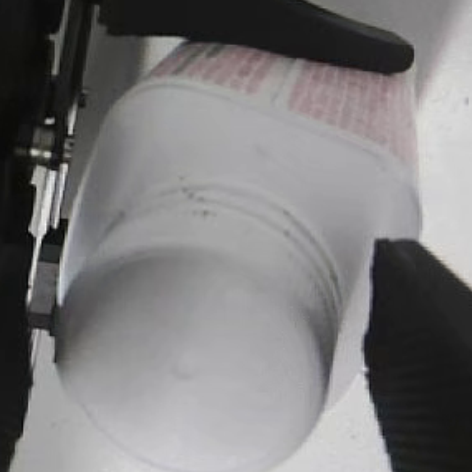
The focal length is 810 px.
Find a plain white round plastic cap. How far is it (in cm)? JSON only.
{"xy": [194, 363], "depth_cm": 11.3}
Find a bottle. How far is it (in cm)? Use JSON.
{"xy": [245, 179], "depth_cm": 12.6}
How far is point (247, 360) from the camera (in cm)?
11.1
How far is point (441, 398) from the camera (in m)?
0.092
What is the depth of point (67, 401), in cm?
27.9
